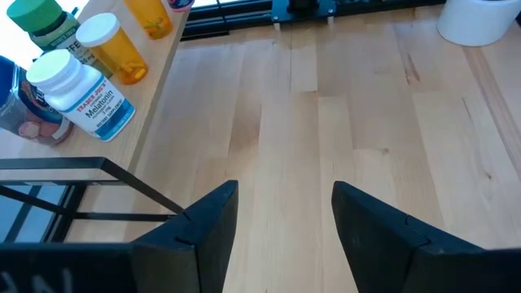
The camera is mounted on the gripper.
In a 1x2 grid whose cells are indexed by decreasing x, which cell contains the white cap @ 96,31, column 1 or column 0?
Answer:
column 1
If you pull the white cap @ 96,31 toward the centre of the photo, on which side of it are you, right or left?
Answer:
right
